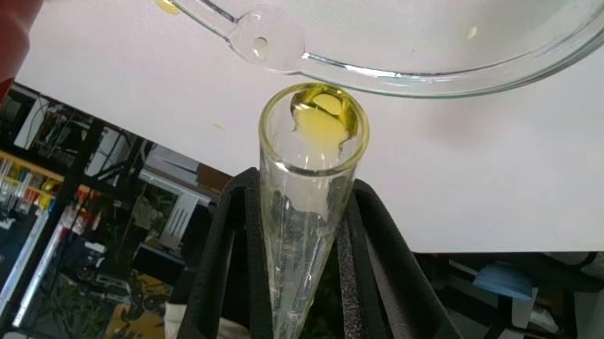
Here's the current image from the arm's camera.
Determine whether the spot at (x=73, y=270) is located at a distance greater than 2m from the camera. Return JSON.

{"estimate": true}

how far away is the spot at (x=71, y=135) from the spot at (x=73, y=270)
(Unit: metres) Return JSON.

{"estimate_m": 0.75}

distance from the spot at (x=471, y=261) to the spot at (x=480, y=142) in metres? Return JSON.

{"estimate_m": 2.02}

In this picture, how far from the camera is the spot at (x=471, y=261) in metres? Return JSON.

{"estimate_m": 2.11}

How much distance separates the camera from the spot at (x=486, y=117) in metres? Return JSON.

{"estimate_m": 0.20}

Which one is farther, camera-wise: the spot at (x=154, y=163) or the spot at (x=30, y=200)? Return JSON.

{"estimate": "spot at (x=154, y=163)"}

